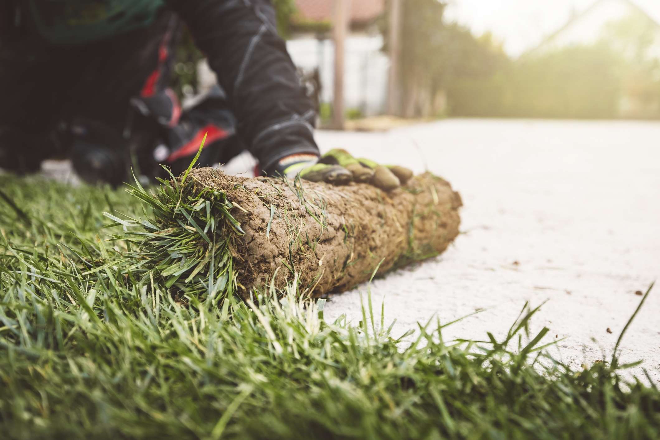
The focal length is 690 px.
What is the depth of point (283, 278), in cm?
74.2
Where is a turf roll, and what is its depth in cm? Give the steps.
Position in the image: (322, 228)
Edges: (166, 226), (457, 228)
Size in pixels = √((457 − 166)² + (228 − 226)²) = 291 px
Physical size ≈ 33.5 cm
Distance from the camera = focal length × physical size / size in pixels = 690 × 33.5 / 291 = 79.4 cm
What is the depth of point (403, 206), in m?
0.939
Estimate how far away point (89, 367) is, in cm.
58.4
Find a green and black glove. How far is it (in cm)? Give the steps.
Position in the image: (345, 169)
Edges: (280, 164), (411, 176)
Size in pixels = √((411 − 280)² + (176 − 164)²) = 132 px
Physical size ≈ 17.8 cm
Distance from the camera = focal length × physical size / size in pixels = 690 × 17.8 / 132 = 93.0 cm
